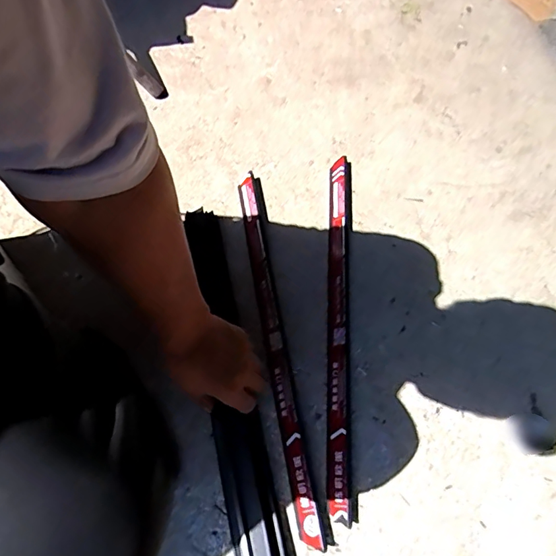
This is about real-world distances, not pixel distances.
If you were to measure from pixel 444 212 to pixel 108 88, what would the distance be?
664mm

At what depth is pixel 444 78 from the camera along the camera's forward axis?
3.050 ft

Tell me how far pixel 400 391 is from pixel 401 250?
0.231 m

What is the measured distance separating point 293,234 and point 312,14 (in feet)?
1.932

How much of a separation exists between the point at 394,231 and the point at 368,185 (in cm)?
10.1

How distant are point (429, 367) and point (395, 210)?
27.4 centimetres

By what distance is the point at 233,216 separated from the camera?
0.758m

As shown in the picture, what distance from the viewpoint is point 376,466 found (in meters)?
0.596

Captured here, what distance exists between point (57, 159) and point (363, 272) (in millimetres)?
535

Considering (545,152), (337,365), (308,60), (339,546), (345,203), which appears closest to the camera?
(339,546)

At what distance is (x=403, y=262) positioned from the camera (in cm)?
73.4

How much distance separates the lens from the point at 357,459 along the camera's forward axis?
23.67 inches

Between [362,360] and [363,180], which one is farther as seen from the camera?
[363,180]

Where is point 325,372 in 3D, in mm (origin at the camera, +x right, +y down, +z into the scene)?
(68, 134, 647)

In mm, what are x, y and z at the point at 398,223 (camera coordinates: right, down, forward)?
(206, -93, 767)

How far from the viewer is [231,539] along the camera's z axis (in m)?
0.551

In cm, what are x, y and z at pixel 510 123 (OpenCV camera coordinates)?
(47.4, -31.6, 91.2)

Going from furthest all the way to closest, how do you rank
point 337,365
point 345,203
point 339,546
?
point 345,203 → point 337,365 → point 339,546

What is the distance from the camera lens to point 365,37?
100.7 cm

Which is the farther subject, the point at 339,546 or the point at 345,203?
the point at 345,203

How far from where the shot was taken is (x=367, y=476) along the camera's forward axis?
590mm

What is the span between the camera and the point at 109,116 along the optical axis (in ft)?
0.840

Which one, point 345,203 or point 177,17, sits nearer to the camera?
point 345,203
